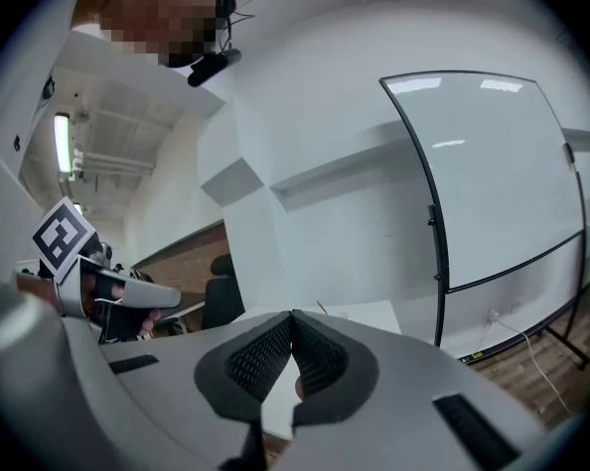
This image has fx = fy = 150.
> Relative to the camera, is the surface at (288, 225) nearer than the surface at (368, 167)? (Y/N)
N
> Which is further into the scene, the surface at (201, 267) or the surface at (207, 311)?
the surface at (201, 267)
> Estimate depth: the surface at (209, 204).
roughly 1.158 metres
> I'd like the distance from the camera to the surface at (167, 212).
roughly 1.563 metres
